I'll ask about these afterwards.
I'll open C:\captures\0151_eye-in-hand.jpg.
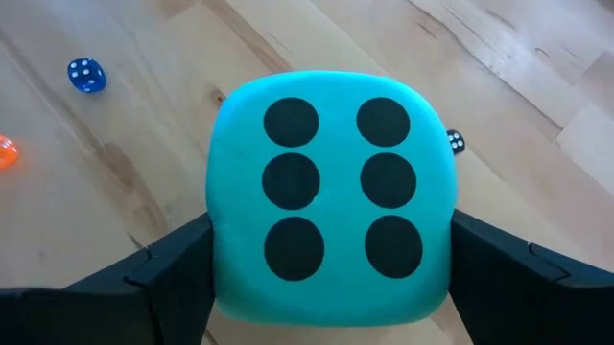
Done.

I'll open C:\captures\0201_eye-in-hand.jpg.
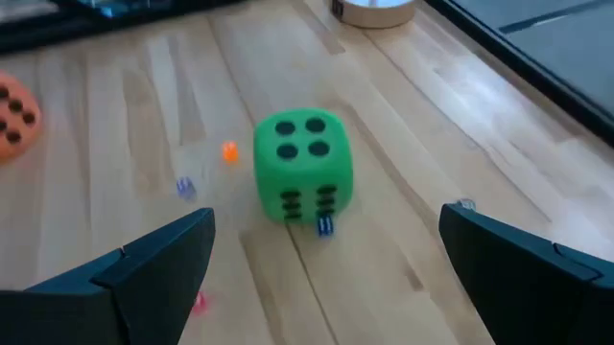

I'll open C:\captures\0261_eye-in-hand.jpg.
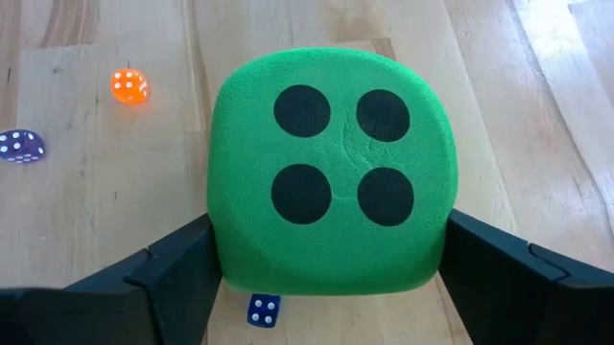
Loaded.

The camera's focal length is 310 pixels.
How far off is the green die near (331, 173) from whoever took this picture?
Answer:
4 inches or so.
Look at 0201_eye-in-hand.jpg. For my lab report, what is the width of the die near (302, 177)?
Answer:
That'd be about 3 inches.
